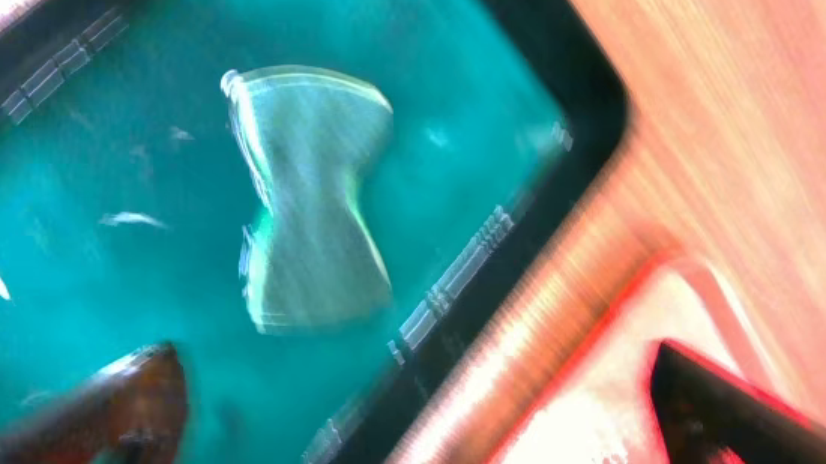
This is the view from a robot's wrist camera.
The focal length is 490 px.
Fingertips to the green sponge at (308, 113), what's the distance? Use cm. Roughly is fine.
About 11 centimeters straight-line.
